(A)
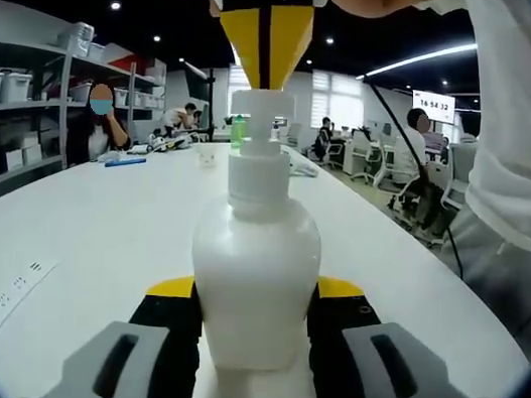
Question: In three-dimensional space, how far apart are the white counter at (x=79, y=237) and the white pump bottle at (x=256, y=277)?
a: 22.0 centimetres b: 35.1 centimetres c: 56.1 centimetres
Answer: b: 35.1 centimetres

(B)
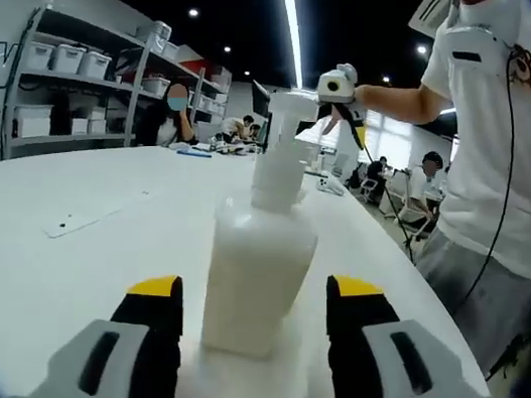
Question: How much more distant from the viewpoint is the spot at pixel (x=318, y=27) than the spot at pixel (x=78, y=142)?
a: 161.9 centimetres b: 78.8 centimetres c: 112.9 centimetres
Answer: b: 78.8 centimetres

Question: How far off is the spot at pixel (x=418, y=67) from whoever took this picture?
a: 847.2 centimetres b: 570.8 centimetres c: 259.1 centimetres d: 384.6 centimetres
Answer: c: 259.1 centimetres

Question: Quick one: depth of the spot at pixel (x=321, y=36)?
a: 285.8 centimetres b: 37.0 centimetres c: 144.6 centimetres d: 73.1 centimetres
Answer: a: 285.8 centimetres

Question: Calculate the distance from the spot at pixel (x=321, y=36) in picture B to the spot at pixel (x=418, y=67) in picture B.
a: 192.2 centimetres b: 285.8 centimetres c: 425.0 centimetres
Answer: a: 192.2 centimetres

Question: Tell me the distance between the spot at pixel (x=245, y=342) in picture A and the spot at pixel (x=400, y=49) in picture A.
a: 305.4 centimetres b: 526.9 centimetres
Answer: b: 526.9 centimetres

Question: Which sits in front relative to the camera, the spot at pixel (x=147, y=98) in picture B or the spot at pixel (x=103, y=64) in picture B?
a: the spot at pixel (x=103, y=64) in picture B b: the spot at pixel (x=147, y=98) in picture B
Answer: a: the spot at pixel (x=103, y=64) in picture B

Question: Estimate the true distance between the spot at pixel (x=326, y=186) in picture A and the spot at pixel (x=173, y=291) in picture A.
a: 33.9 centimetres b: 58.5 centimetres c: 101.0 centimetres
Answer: b: 58.5 centimetres

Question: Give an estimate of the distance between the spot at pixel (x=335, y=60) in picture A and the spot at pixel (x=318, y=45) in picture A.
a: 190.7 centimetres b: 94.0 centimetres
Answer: b: 94.0 centimetres

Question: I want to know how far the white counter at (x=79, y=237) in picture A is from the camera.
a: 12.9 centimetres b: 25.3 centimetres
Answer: b: 25.3 centimetres

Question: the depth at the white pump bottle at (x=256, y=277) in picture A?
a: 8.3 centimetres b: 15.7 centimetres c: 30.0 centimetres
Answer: a: 8.3 centimetres

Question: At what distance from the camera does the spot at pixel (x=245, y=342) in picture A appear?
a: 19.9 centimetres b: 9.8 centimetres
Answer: b: 9.8 centimetres

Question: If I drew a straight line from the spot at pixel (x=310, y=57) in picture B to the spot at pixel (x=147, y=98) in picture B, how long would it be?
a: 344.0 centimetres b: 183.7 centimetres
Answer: a: 344.0 centimetres

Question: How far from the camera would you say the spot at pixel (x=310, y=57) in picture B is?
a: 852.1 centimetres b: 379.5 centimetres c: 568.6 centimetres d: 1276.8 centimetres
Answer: b: 379.5 centimetres

